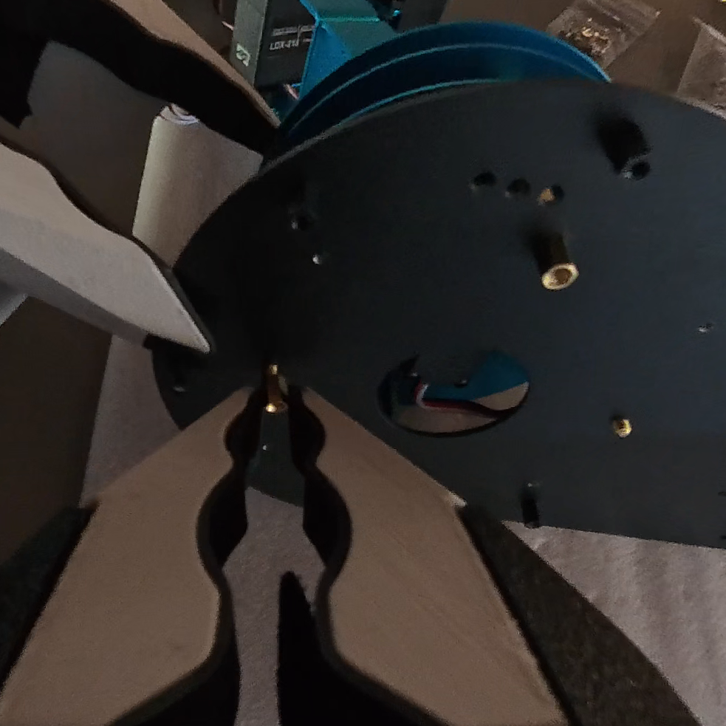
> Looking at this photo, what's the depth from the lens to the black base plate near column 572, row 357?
approximately 15.5 centimeters
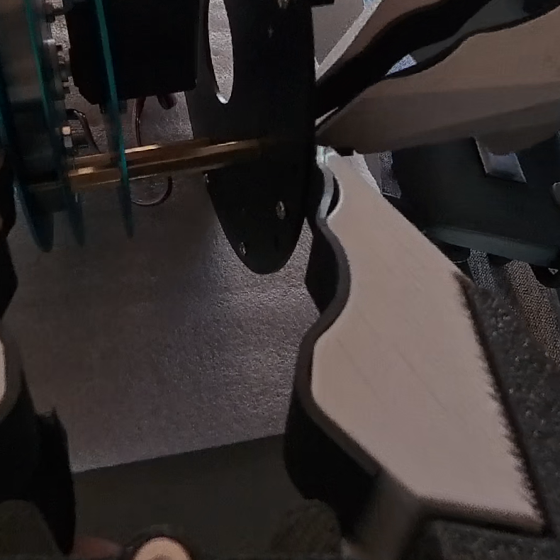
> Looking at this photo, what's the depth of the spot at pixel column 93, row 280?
approximately 21.5 centimeters
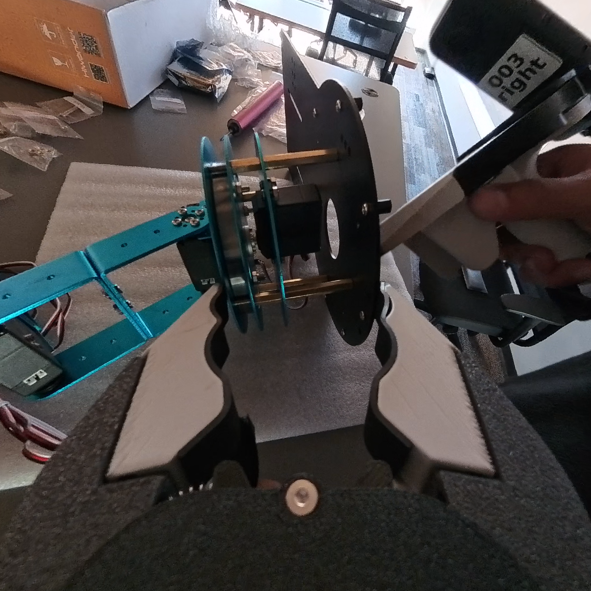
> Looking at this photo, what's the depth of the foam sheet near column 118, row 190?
approximately 29.0 centimeters
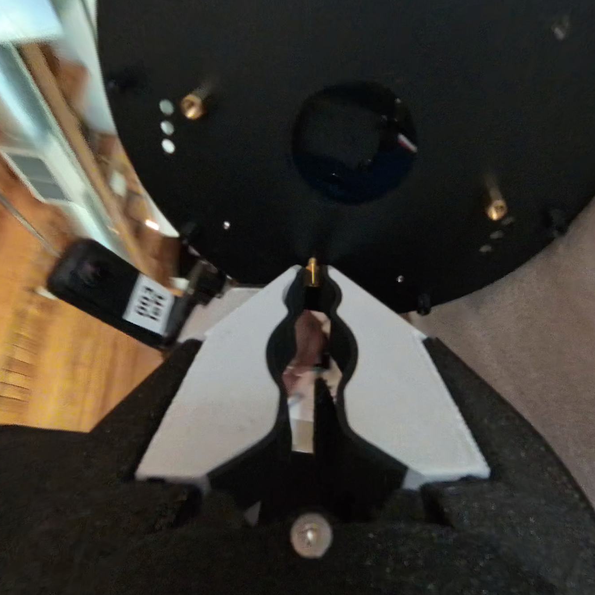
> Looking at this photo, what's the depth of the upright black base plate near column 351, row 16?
approximately 9.3 centimeters
